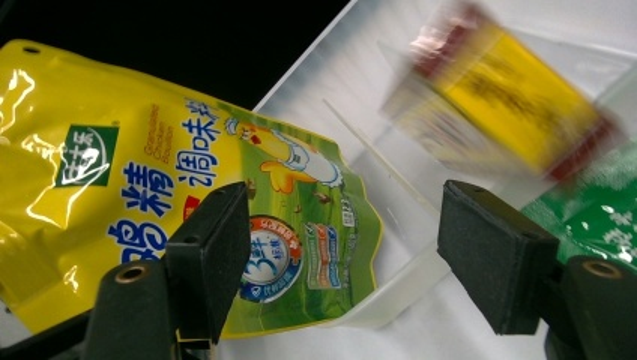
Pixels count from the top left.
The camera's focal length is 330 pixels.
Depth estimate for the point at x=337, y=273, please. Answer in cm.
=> 18.0 cm.
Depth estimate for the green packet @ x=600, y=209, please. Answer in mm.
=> 145 mm.
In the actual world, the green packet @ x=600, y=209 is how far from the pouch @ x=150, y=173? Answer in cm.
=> 20.4 cm.
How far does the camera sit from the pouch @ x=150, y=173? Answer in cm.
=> 15.0 cm.
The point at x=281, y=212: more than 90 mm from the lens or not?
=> Yes.
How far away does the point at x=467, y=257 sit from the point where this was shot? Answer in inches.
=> 3.4 in.
